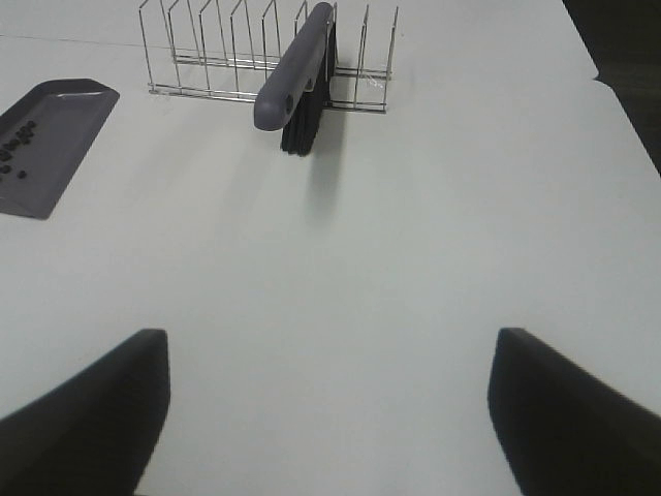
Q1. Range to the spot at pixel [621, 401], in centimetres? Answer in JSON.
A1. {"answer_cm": 8.7}

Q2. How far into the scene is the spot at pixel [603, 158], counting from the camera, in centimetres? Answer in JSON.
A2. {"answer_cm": 58.0}

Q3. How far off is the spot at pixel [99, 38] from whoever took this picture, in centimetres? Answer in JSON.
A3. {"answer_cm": 74.2}

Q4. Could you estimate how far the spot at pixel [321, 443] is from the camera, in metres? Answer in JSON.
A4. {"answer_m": 0.350}

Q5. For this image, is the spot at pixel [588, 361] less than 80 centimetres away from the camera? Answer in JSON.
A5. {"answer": true}

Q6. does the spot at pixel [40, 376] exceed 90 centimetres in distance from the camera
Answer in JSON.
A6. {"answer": false}

